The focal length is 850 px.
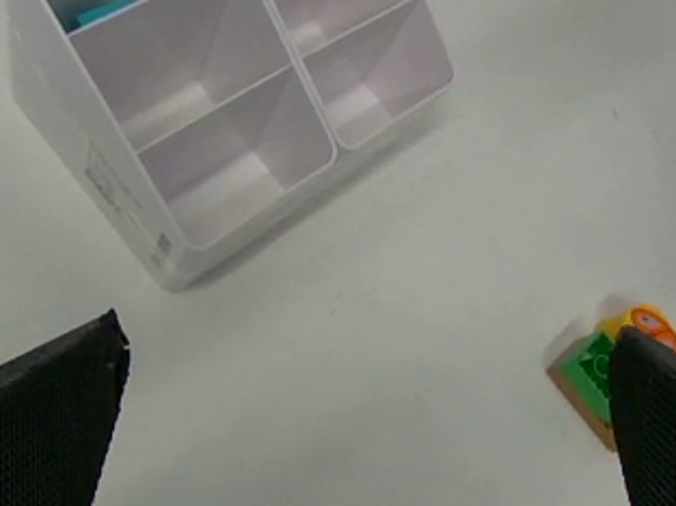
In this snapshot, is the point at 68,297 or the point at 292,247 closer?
the point at 68,297

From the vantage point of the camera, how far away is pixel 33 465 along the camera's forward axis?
0.118m

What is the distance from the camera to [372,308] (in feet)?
1.586

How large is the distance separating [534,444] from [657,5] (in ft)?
1.252

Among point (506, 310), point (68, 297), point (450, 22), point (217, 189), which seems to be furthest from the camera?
point (450, 22)

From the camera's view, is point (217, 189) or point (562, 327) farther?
point (562, 327)

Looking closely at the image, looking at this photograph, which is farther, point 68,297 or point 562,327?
point 562,327

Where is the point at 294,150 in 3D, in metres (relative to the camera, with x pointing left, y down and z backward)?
(0.022, -0.055, -0.454)

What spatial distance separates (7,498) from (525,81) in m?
0.525

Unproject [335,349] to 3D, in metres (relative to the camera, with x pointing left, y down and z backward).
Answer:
(0.000, 0.053, -0.468)

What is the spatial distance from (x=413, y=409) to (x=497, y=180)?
6.51 inches

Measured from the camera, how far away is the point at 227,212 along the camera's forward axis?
0.471 m

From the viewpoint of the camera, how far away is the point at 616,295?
0.545 m

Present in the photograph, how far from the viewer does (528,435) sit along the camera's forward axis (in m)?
0.489

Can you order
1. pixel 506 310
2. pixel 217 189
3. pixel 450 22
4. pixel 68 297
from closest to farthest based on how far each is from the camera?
pixel 68 297
pixel 217 189
pixel 506 310
pixel 450 22

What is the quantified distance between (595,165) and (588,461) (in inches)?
8.05

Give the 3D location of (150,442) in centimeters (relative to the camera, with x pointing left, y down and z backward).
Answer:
(9.1, 9.2, -41.9)

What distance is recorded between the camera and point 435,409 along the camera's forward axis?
47.5 centimetres

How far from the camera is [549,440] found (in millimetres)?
493

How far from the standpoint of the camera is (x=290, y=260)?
0.476 metres

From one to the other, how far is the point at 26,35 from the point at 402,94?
0.720 ft

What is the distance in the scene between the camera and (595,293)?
540 millimetres

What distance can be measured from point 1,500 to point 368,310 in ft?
1.241
